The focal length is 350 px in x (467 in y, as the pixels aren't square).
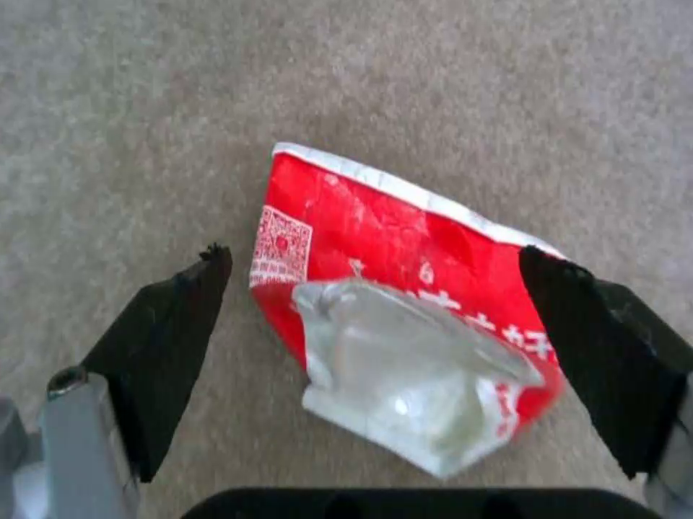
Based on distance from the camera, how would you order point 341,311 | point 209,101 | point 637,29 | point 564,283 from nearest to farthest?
1. point 564,283
2. point 341,311
3. point 209,101
4. point 637,29

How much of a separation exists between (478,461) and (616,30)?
24.7cm

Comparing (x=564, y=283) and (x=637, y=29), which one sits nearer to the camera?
(x=564, y=283)

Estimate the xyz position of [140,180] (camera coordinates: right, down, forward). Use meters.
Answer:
(-0.108, -0.031, 0.183)

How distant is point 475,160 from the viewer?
0.210 m

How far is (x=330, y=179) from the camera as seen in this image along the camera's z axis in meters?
0.167

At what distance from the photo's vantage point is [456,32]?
9.05 inches

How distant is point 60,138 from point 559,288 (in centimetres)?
23.4

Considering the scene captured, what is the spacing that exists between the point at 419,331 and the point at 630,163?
18.0 centimetres

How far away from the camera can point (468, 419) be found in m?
0.153

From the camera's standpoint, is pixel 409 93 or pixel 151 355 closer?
pixel 151 355

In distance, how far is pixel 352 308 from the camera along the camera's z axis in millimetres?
155

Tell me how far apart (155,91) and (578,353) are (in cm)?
21.6

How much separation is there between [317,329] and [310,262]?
2.3cm

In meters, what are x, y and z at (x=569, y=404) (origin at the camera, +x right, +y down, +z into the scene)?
(0.119, 0.058, 0.186)

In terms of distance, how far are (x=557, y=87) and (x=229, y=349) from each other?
236 millimetres

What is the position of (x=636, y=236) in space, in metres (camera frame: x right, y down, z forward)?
(0.176, -0.011, 0.212)

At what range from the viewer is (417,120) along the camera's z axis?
0.693 ft

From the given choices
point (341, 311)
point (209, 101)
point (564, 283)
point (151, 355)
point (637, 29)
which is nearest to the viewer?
point (151, 355)

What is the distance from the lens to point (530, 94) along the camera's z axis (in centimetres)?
22.7

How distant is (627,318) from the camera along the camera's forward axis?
82 mm

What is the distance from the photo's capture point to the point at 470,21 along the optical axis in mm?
233
